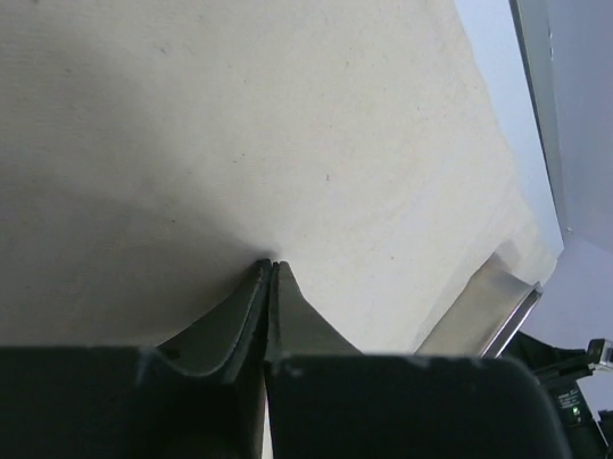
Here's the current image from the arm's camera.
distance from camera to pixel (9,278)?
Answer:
3.5 inches
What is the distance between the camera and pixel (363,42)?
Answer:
5.3 inches
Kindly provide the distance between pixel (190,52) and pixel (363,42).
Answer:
2.4 inches
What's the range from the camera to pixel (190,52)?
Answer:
3.7 inches
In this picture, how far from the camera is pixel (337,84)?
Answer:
5.4 inches
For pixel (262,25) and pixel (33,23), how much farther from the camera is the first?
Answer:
1.3 inches
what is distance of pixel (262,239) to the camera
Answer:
5.8 inches
